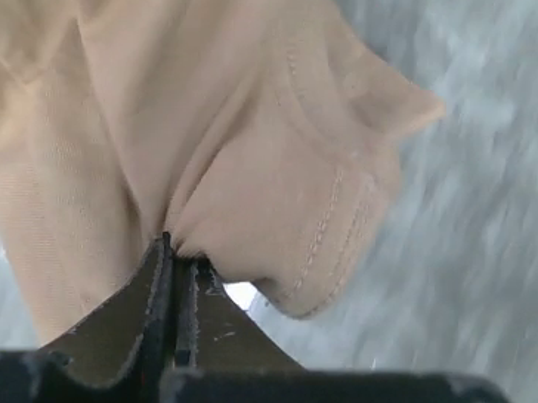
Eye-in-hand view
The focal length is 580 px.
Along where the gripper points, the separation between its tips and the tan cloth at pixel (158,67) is 4.8 cm.
